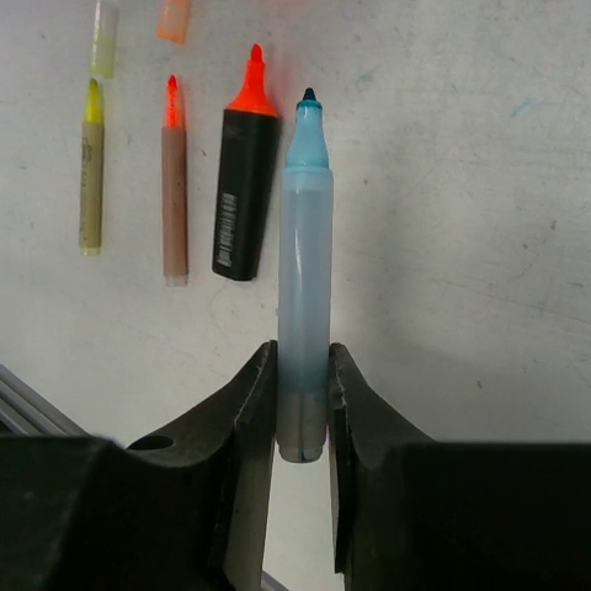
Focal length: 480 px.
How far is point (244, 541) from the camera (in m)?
0.08
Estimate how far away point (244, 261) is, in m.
0.22
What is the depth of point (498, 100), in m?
0.15
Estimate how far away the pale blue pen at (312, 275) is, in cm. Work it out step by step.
True size ≈ 1.4 cm
Edges: (280, 275), (330, 276)
Size in the image = √((330 - 280)² + (276 - 275)²) = 50 px
Depth = focal length · true size / size in the image = 480 · 1.4 / 50 = 13.4 cm
